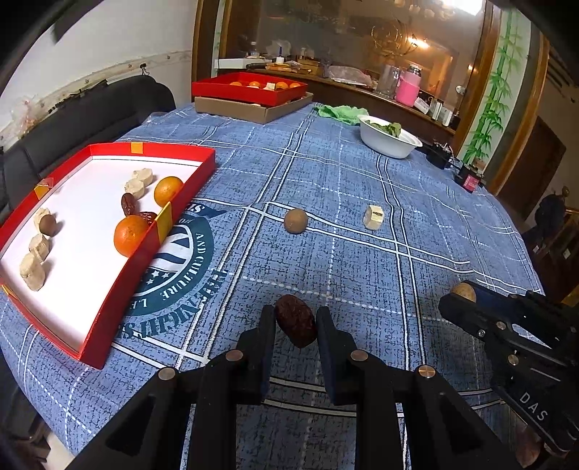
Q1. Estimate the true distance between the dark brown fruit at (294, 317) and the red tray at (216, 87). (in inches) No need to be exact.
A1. Roughly 21in in a straight line.

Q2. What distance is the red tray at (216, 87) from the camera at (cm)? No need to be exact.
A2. 38cm, roughly.

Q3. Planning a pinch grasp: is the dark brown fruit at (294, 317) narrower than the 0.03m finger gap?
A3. Yes.

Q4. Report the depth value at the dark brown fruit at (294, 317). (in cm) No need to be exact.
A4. It's roughly 11cm from the lens.

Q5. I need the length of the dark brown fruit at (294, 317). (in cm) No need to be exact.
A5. Around 3cm long.

